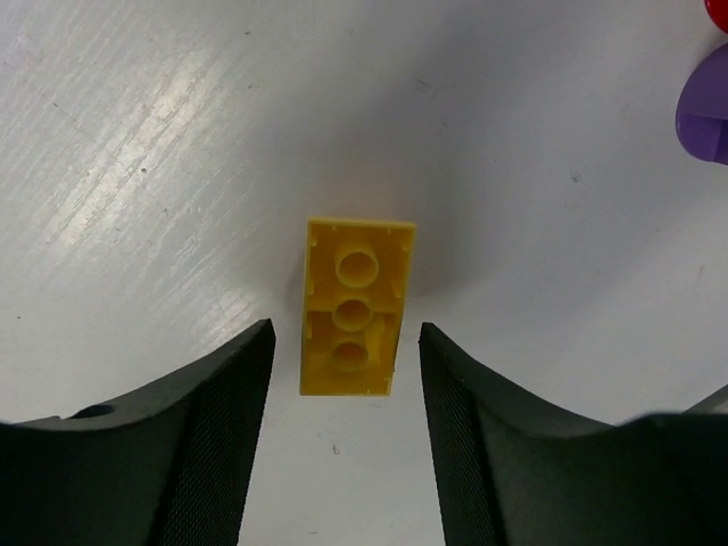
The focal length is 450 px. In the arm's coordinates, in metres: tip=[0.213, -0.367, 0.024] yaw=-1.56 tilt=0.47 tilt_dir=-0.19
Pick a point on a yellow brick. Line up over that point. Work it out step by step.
Yellow brick: pixel (357, 258)
Spot straight below the gripper: (344, 328)
Error right in the image ≈ 0.004 m
Error up in the image ≈ 0.029 m
Image right, in the arm's axes = (cos(yaw), sin(yaw)) = (cos(-1.56), sin(-1.56)) = (0.011, -1.000)
Image up, in the arm's axes = (-sin(yaw), cos(yaw)) = (1.000, 0.011)
Move = error right × image right + error up × image up = 0.004 × (0.011, -1.000) + 0.029 × (1.000, 0.011) = (0.029, -0.004) m
Goal = tip + move = (0.213, -0.367) + (0.029, -0.004) = (0.242, -0.371) m
Distance to move = √(0.029² + (-0.004)²) = 0.029 m
Lined up before the move (within 0.02 m)? 0.029 ≥ 0.02, so no
